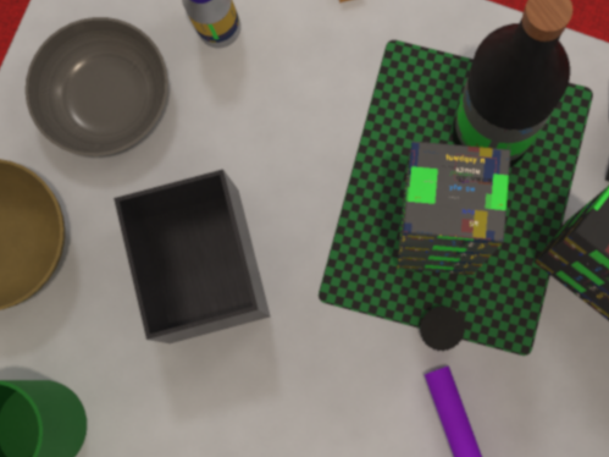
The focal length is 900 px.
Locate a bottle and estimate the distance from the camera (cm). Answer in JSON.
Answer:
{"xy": [516, 78], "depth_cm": 65.0}

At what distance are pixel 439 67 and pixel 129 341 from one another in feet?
1.32

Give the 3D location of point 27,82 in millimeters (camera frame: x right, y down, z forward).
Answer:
(-265, -140, 882)

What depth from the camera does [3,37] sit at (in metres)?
1.70

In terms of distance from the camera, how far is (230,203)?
0.79 metres

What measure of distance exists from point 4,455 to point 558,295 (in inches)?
21.41

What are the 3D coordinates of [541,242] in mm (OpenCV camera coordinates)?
(227, 13, 850)

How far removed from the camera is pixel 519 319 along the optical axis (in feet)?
2.75

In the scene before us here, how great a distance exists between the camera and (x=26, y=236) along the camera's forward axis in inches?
34.96

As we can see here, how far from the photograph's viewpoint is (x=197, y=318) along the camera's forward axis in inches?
33.94

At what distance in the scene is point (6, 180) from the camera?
34.67 inches

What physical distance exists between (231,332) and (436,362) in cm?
19.7

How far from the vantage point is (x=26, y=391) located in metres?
0.76

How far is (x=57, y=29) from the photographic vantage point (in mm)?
889
